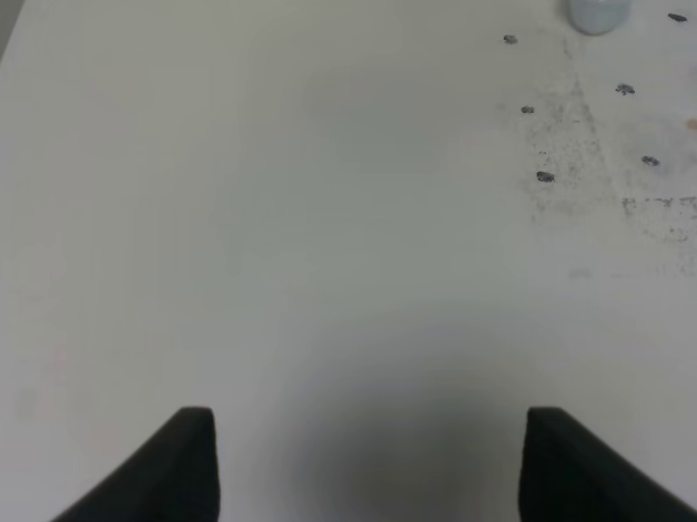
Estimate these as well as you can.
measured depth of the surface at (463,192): 45.1 cm
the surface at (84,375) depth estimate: 38.6 cm
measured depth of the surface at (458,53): 52.7 cm
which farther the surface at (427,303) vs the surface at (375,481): The surface at (427,303)
